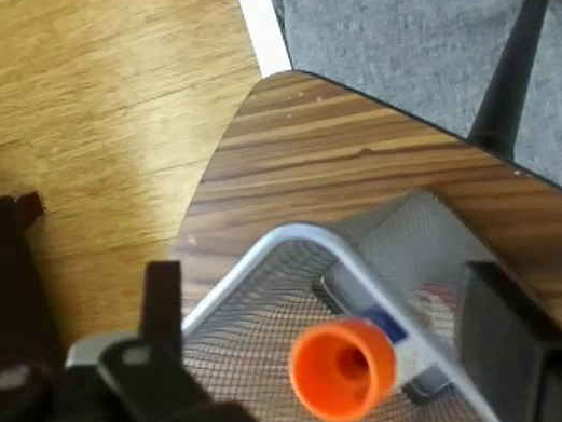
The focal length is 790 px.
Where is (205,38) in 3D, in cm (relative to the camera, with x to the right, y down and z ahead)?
(-13.4, -30.1, 138.1)

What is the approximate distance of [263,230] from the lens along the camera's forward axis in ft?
1.120

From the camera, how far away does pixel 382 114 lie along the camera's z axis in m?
0.305

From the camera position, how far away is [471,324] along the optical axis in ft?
0.547

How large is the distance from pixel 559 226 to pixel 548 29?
19.44 inches

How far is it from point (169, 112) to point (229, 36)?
0.617ft

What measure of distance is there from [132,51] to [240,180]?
46.26 inches

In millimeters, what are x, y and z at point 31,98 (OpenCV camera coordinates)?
(-510, -231, 1576)

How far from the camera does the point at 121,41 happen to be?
57.20 inches

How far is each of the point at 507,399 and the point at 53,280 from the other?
5.333ft

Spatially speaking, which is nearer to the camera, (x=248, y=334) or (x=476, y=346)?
(x=476, y=346)

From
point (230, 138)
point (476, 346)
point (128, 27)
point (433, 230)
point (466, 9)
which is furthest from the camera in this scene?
point (128, 27)

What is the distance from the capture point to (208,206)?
13.82 inches

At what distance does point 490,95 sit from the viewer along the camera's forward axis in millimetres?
521

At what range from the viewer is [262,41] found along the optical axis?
0.942 metres

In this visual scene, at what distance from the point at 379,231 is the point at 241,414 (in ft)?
0.464

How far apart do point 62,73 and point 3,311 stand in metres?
0.480

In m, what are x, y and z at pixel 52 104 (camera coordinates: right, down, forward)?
(-0.462, -0.216, 1.558)

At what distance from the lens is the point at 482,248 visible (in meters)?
0.290

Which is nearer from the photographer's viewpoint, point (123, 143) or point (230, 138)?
point (230, 138)

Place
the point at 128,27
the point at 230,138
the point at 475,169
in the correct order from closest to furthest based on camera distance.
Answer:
1. the point at 475,169
2. the point at 230,138
3. the point at 128,27

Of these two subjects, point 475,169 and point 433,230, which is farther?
point 475,169

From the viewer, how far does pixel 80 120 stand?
60.65 inches
